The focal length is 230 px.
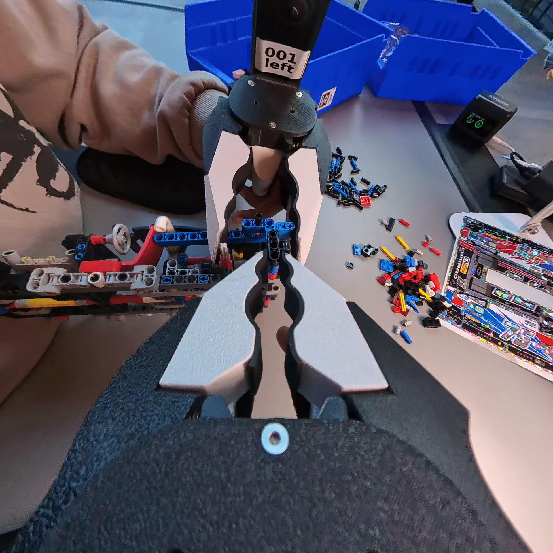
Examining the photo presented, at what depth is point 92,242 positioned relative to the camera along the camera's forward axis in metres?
0.168

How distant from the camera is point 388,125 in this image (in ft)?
1.497

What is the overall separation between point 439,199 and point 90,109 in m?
0.500

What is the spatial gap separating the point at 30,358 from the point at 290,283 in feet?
0.859

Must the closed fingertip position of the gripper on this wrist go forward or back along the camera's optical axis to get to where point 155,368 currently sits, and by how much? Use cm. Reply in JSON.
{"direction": "back", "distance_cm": 8.5}

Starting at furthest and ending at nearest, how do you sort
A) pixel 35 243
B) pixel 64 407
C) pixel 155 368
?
pixel 35 243 > pixel 64 407 > pixel 155 368

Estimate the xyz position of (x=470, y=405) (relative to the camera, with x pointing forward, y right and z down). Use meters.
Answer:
(0.244, 0.204, 0.136)

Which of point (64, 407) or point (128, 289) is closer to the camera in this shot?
point (128, 289)

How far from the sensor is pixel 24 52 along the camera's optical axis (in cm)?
21.8

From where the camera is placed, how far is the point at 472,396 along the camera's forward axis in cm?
24.8

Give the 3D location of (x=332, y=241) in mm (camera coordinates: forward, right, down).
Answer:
(316, 76, -48)

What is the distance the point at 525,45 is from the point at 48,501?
2.744 ft

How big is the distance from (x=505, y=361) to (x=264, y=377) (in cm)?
28.2

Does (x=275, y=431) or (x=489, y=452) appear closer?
(x=275, y=431)

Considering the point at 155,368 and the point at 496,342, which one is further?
the point at 496,342

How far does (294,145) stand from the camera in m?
0.194

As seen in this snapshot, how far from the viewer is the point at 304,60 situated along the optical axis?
172mm

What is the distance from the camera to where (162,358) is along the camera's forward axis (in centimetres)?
7.1

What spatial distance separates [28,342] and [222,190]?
0.222m

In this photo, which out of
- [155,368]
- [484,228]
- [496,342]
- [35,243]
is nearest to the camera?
[155,368]

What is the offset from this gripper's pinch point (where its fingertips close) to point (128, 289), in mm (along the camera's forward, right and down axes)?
(0, -97, 23)

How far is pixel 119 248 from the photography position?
167 mm

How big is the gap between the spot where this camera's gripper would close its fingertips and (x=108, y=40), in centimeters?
32.4

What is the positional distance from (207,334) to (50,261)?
0.510 ft

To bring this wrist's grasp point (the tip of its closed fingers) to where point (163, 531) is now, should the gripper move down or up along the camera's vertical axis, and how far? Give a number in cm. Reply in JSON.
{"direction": "down", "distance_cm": 5.6}

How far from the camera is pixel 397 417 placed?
0.187 ft

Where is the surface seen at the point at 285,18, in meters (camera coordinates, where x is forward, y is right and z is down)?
(0.143, 0.005, -0.159)
